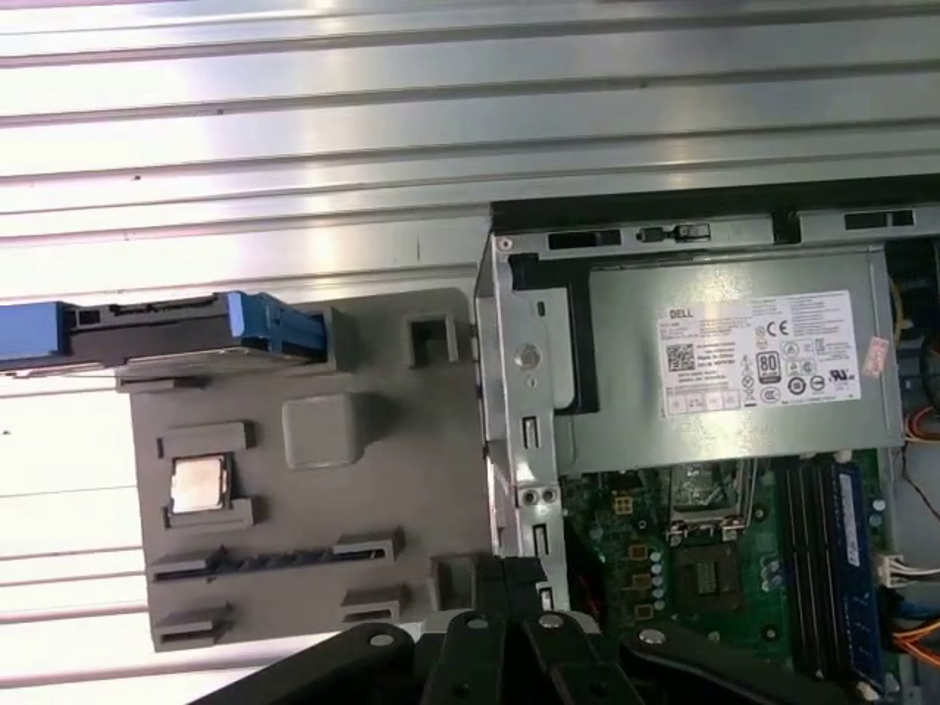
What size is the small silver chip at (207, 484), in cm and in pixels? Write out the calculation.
Actual span ≈ 3.5 cm
Endpoints: (171, 484), (228, 484)
Span in the image = 228 - 171 = 57 px
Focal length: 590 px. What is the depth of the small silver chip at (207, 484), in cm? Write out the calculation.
Distance from the camera = focal length * actual span / span in the image = 590 * 3.5 / 57 = 36.2 cm
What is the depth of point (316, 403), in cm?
23.2
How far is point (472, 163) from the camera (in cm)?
38.6
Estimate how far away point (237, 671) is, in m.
0.367
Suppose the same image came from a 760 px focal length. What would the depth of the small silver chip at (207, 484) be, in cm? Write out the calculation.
Distance from the camera = focal length * actual span / span in the image = 760 * 3.5 / 57 = 46.7 cm
